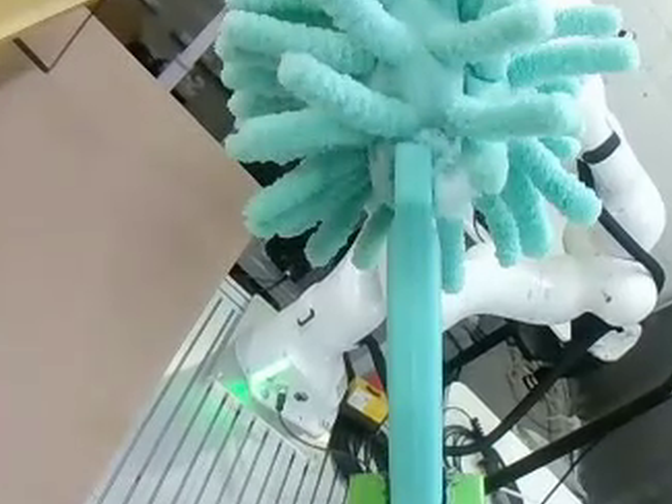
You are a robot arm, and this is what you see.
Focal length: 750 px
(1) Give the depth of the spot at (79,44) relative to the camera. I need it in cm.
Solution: ~112.8 centimeters.
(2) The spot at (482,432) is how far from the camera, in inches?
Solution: ~55.9 inches.
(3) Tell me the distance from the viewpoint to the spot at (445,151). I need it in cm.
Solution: ~13.1 centimeters.
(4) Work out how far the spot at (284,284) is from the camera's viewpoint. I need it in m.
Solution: ~2.528 meters.
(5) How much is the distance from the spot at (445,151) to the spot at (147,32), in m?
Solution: ~3.110 meters.
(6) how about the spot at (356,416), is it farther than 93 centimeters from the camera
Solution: Yes.
